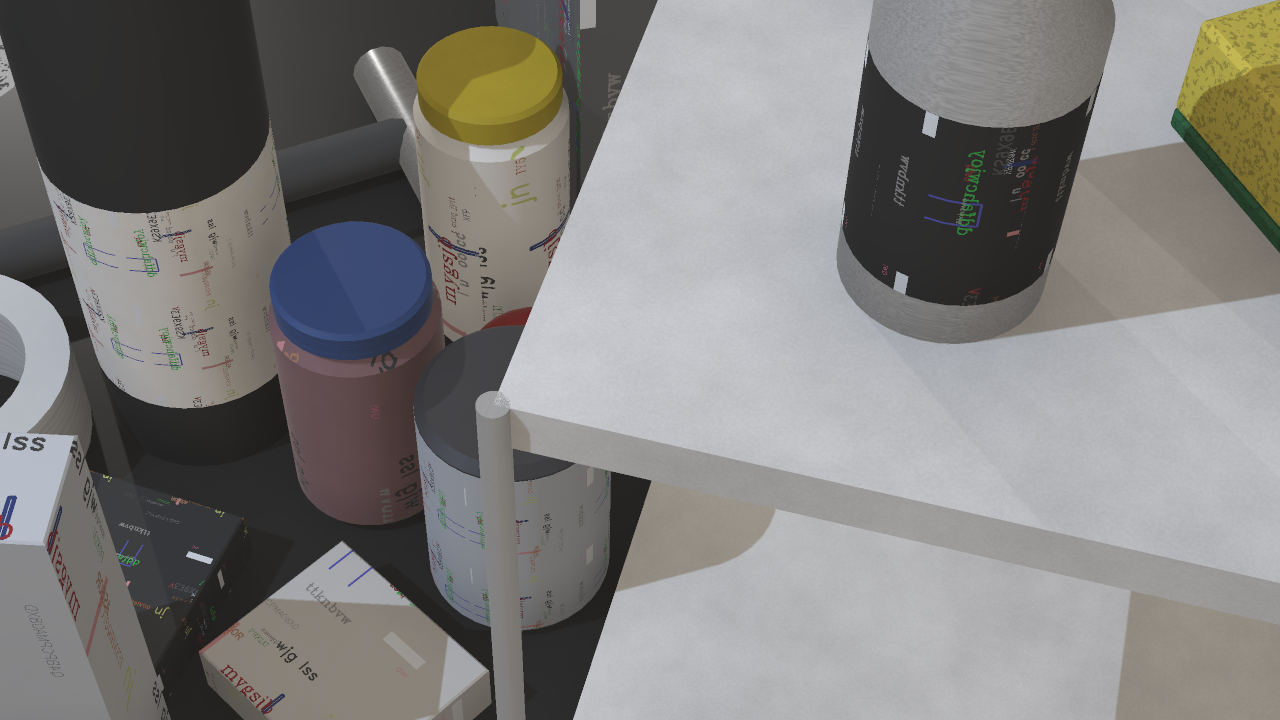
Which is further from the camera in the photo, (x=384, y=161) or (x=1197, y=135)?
(x=384, y=161)

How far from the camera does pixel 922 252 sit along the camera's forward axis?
48.0cm

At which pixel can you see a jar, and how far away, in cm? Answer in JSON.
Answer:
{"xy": [355, 365], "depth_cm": 73.2}

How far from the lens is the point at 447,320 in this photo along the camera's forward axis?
863 millimetres

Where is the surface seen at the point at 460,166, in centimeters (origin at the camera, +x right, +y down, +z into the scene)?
(-7.2, -7.8, 78.0)

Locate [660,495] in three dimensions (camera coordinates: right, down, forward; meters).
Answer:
(0.009, 0.056, 0.806)

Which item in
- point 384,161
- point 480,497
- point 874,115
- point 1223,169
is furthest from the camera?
point 384,161

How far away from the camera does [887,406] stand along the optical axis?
489 mm

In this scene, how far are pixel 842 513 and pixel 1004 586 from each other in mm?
319

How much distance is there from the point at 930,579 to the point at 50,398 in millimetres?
365

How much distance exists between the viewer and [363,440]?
0.762 meters

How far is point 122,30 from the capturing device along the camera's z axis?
0.651 m

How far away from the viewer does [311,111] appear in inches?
38.34

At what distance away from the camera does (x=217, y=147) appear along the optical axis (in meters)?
0.705

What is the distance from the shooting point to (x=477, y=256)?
819mm

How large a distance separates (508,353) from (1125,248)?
27.6 centimetres

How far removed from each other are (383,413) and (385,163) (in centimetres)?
21.3

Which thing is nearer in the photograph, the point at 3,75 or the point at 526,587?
the point at 526,587
